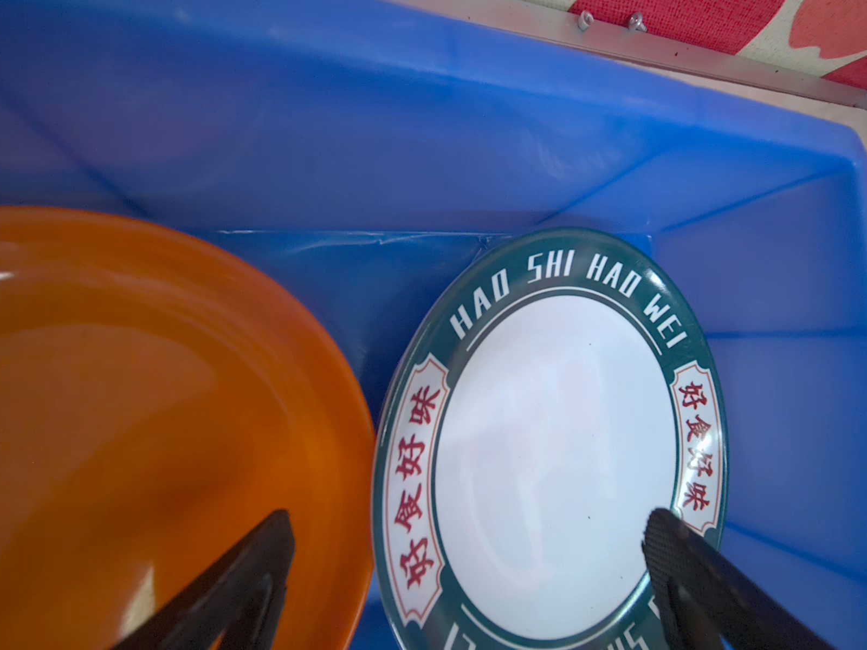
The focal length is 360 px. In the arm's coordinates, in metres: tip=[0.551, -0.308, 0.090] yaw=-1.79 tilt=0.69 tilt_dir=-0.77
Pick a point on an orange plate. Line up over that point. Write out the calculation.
Orange plate: at (127, 423)
Where the gripper would land: (423, 482)
Gap right in the image ≈ -0.086 m
Gap up in the image ≈ 0.024 m
Image right, in the arm's axes = (cos(yaw), sin(yaw)) = (cos(-1.79), sin(-1.79)) = (-0.217, -0.976)
Image up, in the arm's axes = (-sin(yaw), cos(yaw)) = (0.976, -0.217)
Move = gap right * image right + gap up * image up = -0.086 * (-0.217, -0.976) + 0.024 * (0.976, -0.217) = (0.042, 0.079) m
Target = tip + move = (0.551, -0.308) + (0.042, 0.079) = (0.593, -0.229) m
Distance to move = sqrt(0.042^2 + 0.079^2) = 0.089 m
Lined up to begin with (within 0.02 m)? 0.089 >= 0.02, so no
